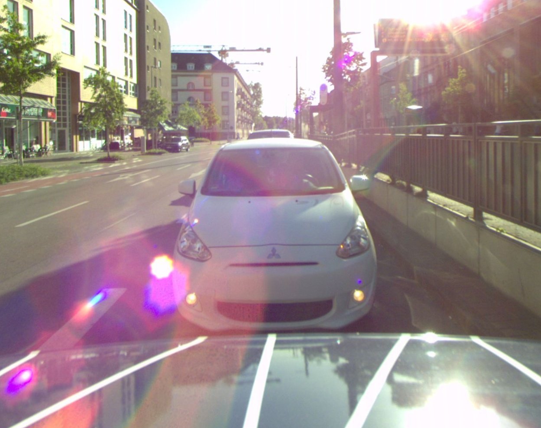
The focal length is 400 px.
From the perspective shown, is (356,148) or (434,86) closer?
(356,148)

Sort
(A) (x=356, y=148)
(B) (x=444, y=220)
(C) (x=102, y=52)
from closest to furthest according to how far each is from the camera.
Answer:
(B) (x=444, y=220), (A) (x=356, y=148), (C) (x=102, y=52)

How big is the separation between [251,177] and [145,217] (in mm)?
4275

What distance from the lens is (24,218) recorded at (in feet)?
29.1

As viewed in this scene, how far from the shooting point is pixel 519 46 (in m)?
40.5

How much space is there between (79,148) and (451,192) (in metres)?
37.6

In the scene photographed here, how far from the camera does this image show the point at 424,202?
534 cm

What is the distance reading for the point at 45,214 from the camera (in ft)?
29.9

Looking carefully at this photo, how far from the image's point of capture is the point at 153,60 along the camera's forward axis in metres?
51.5

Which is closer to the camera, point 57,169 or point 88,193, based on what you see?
point 88,193

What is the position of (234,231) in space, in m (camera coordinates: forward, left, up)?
(3.27, 0.29, -0.12)

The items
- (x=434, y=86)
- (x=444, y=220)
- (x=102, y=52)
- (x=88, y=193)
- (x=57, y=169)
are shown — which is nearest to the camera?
(x=444, y=220)

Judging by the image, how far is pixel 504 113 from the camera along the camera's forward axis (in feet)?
127

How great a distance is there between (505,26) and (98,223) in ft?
168

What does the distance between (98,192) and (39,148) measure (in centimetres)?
2137

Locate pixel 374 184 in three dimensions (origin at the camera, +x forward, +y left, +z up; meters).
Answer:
(7.71, -2.02, 0.62)

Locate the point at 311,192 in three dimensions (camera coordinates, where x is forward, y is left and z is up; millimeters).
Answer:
(4794, -495, 283)

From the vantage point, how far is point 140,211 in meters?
9.11

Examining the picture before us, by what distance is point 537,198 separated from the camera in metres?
2.97

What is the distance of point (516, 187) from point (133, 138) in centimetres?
5163

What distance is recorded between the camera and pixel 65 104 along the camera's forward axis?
34660mm

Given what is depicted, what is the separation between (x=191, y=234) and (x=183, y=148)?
38.7 m

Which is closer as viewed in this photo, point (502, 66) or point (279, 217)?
point (279, 217)
